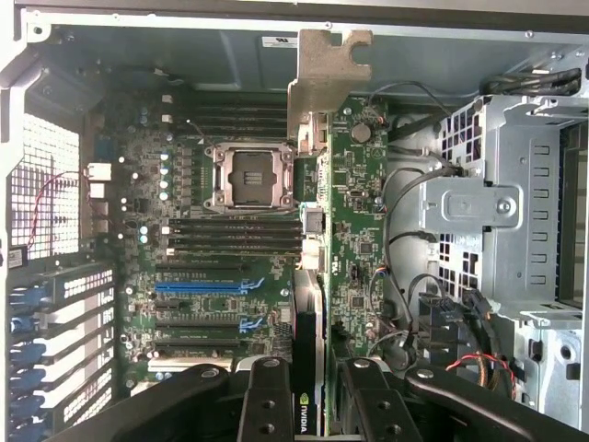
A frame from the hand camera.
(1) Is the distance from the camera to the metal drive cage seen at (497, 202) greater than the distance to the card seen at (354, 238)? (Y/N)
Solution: N.
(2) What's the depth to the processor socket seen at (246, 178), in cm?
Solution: 38.3
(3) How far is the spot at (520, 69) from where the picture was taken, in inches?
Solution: 12.2
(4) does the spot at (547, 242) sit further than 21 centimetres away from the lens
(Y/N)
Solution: Y.
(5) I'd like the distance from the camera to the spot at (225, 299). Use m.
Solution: 0.387
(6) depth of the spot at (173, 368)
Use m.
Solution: 0.375
